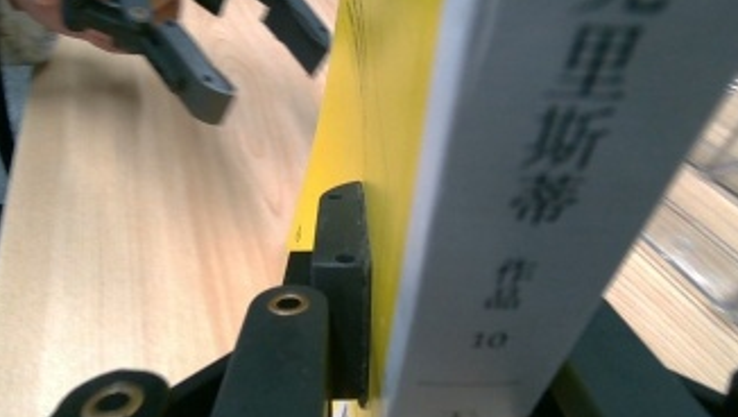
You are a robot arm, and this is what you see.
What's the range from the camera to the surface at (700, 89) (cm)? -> I'd say 3.6 cm.
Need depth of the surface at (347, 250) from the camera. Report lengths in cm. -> I'd estimate 8.1 cm.
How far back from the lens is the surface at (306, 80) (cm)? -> About 35.4 cm from the camera.
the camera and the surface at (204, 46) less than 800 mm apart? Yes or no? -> Yes
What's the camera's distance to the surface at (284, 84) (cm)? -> It's roughly 34.6 cm from the lens.
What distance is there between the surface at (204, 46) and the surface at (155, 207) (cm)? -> About 18.1 cm, straight-line.
